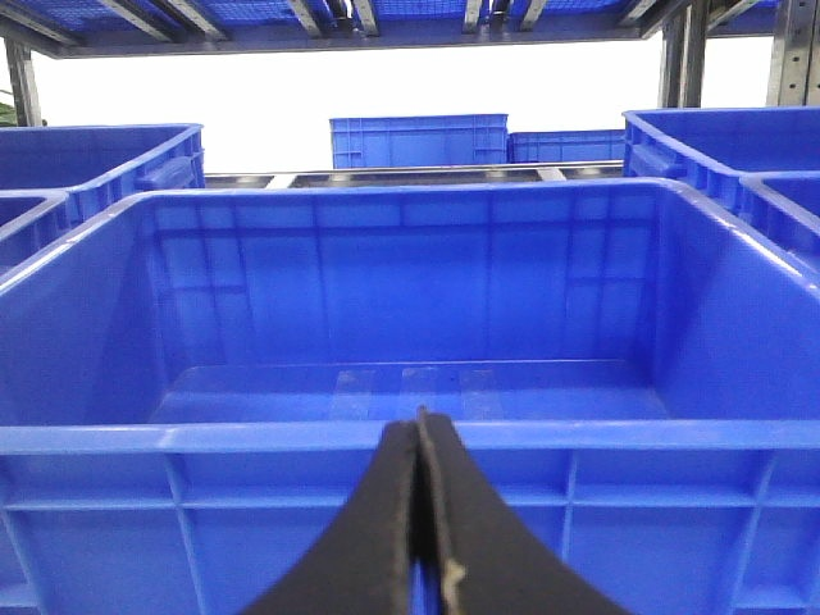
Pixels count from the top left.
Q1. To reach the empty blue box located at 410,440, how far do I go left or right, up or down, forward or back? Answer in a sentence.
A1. To touch the empty blue box located at 410,440, the robot must shift its gripper 2 millimetres to the left, 13 millimetres up and 11 millimetres back.

